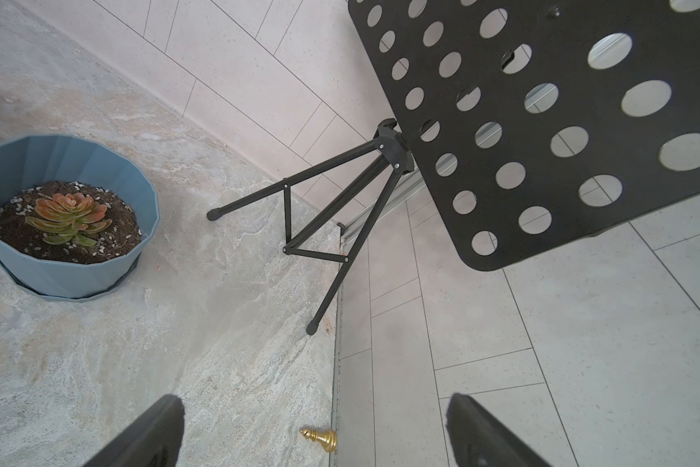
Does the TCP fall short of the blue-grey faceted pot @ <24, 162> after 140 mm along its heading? Yes
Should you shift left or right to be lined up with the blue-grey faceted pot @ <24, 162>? Left
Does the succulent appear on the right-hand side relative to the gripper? No
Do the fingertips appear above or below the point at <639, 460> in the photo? Above
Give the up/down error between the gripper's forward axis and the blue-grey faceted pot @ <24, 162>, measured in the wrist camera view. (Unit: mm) 38 mm up
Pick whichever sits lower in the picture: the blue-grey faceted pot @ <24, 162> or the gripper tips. The gripper tips
